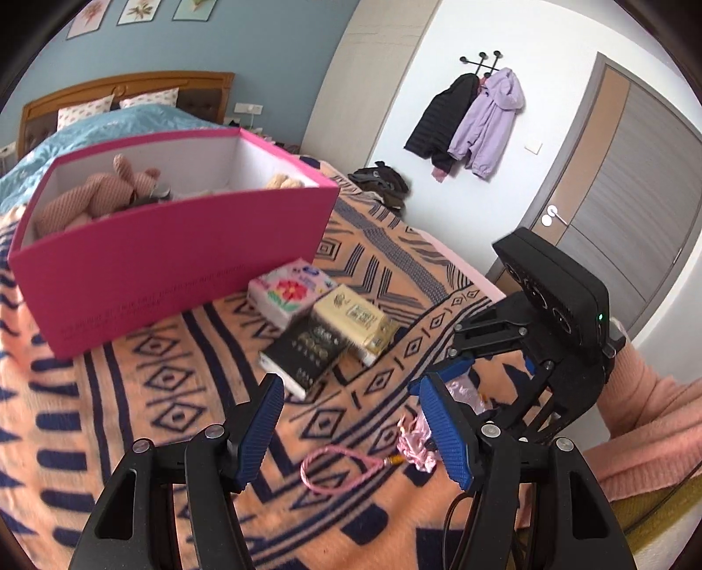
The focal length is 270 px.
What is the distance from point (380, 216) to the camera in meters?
0.502

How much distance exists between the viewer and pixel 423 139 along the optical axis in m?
1.387

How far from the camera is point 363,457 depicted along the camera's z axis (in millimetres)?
171

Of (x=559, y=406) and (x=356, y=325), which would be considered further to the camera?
(x=356, y=325)

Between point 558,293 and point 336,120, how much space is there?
7.625 ft

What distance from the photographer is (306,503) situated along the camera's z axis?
0.135 metres

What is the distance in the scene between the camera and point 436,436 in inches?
3.54

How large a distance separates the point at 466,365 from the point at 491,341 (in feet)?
0.095

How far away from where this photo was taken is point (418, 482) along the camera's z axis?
0.550 ft

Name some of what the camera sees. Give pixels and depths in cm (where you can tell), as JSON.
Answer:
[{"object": "knitted plush toy", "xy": [101, 193]}, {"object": "blue quilt", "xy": [101, 127]}, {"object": "pink box", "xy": [176, 254], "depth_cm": 15.7}, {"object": "door", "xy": [628, 206]}]

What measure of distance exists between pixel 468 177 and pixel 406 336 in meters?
1.444

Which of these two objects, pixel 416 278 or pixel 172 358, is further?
pixel 416 278

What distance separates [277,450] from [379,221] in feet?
1.402

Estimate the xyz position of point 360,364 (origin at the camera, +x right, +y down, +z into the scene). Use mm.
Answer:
(7, 48, 235)

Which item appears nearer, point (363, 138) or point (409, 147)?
point (409, 147)

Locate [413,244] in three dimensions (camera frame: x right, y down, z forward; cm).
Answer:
(10.9, -11.6, 46.3)

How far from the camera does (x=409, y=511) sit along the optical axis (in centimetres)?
14.8

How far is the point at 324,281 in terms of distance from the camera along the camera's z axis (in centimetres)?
26.2
